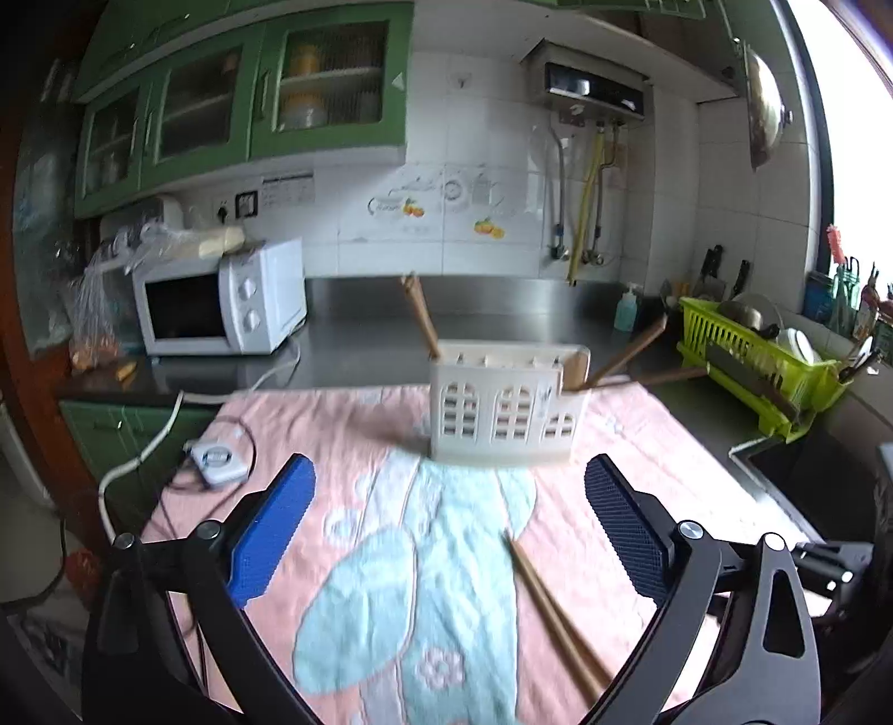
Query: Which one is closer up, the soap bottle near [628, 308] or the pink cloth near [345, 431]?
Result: The pink cloth is in front.
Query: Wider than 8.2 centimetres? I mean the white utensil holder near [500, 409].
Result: yep
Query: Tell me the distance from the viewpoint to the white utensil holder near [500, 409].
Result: It's about 15.4 inches away.
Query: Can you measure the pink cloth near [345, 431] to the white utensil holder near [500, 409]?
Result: They're about 9.2 inches apart.
